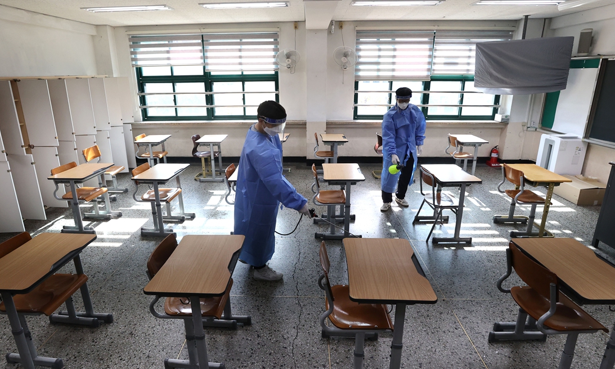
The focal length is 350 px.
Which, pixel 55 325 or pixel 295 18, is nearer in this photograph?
pixel 55 325

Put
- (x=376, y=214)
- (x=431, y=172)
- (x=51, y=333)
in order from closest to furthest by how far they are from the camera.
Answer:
(x=51, y=333) < (x=431, y=172) < (x=376, y=214)

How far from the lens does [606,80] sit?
5025 mm

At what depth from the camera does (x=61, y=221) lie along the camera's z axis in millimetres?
4448

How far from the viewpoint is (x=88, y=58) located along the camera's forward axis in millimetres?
6448

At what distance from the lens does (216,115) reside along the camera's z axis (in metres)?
7.34

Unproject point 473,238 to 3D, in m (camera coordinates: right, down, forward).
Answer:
(1.88, 0.61, 3.95)

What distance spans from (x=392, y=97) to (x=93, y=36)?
593 centimetres

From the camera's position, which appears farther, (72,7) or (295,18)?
(295,18)

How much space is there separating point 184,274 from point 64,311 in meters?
1.55

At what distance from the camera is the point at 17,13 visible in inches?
184

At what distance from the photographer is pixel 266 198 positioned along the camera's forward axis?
9.18 feet

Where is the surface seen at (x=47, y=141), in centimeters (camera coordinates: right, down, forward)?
(-341, -56, 450)

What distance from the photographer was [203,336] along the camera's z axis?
1.89 meters

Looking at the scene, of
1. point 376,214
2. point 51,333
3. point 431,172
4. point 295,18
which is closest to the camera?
point 51,333

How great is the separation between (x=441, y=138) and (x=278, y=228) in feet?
14.7

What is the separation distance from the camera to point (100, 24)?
6.40m

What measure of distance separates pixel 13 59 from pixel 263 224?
463cm

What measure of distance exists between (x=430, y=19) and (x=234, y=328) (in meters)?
6.28

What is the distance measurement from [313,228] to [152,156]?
11.0 feet

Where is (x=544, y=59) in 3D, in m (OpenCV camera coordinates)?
(3.64, -1.91, 5.39)

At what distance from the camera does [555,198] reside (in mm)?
5186
